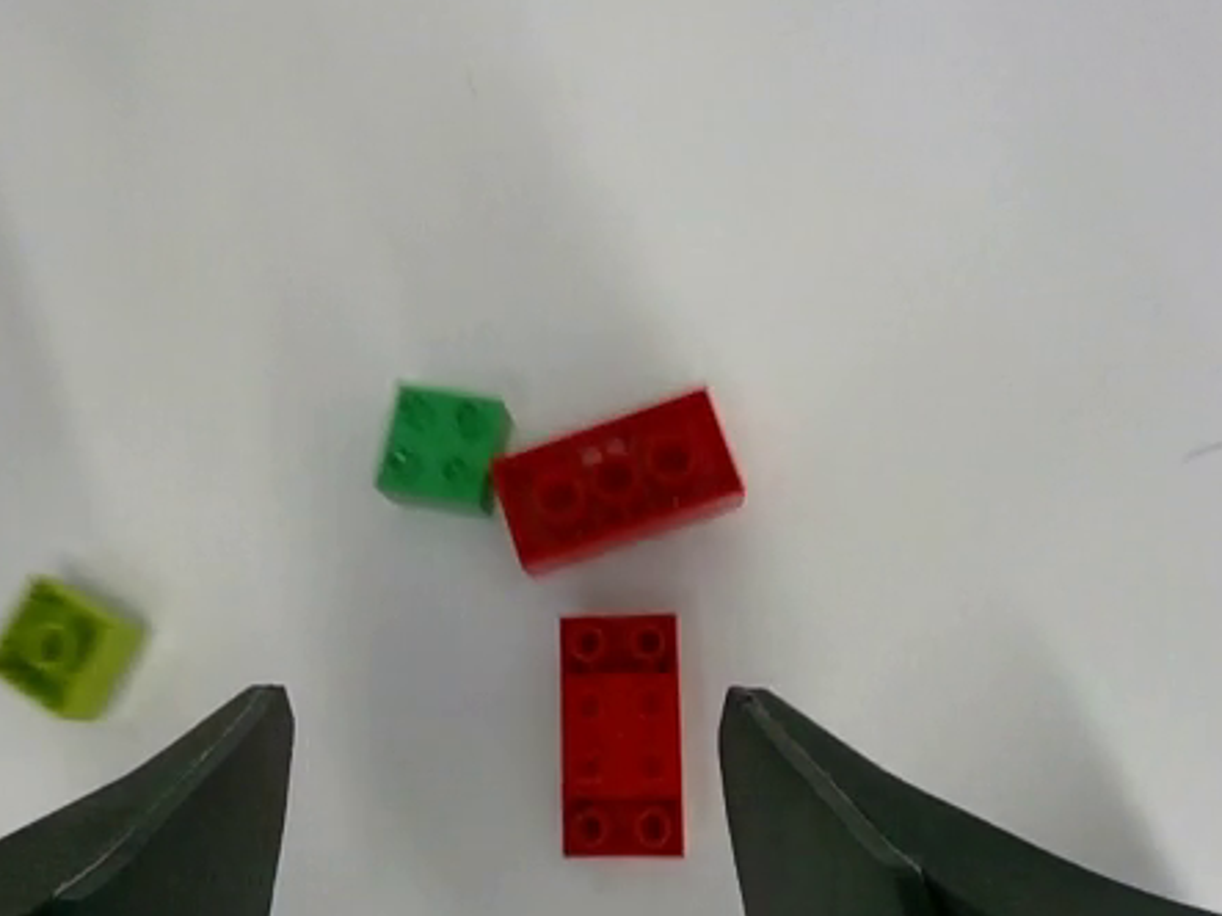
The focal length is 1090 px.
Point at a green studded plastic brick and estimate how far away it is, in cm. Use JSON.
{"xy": [67, 649], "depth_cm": 31.0}
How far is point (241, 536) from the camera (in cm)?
33.3
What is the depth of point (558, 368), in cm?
32.7
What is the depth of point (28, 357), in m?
0.357
